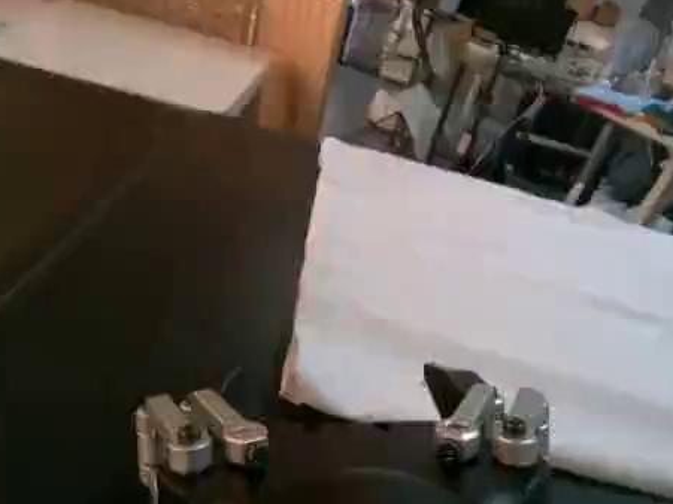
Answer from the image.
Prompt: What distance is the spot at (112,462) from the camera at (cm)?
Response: The depth is 19.1 centimeters.

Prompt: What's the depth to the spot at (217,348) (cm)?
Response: About 26.1 centimeters.

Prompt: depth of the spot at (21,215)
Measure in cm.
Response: That's 31.1 centimeters.

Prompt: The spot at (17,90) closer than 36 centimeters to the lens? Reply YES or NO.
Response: NO

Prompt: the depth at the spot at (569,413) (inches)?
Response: Looks like 11.6 inches.

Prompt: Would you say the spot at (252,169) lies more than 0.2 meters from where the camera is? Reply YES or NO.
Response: YES

